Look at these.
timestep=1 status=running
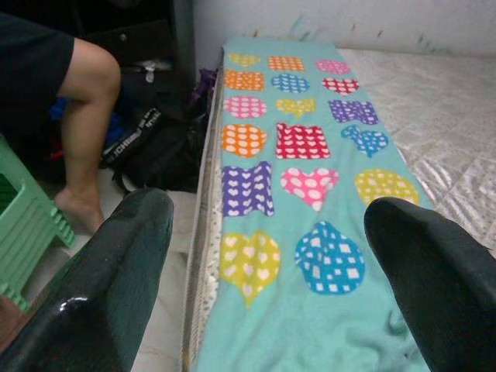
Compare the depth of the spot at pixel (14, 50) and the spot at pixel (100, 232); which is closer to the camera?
Looks like the spot at pixel (100, 232).
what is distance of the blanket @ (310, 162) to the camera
It's roughly 722 mm from the lens.
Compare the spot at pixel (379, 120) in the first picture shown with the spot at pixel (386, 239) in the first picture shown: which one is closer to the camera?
The spot at pixel (386, 239) in the first picture shown, I think.
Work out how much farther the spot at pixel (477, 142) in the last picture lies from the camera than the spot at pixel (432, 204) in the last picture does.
204 mm, approximately.
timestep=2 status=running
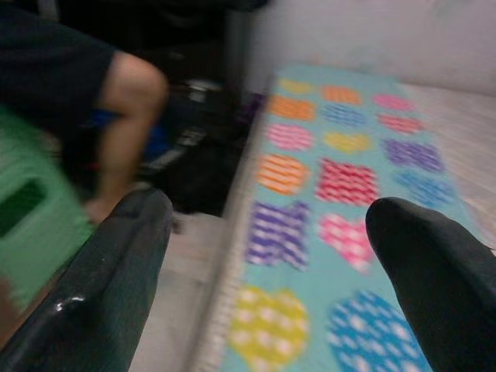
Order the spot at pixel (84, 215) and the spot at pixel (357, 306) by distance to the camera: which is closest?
the spot at pixel (357, 306)
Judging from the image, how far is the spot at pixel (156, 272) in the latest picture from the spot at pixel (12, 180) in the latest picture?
Straight line: 805 mm.
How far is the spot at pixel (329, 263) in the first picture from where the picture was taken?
I'd estimate 514 mm.
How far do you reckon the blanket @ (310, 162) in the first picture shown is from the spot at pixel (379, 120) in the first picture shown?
My estimate is 332 mm.
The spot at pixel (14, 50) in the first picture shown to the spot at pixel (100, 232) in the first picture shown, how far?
~798 mm
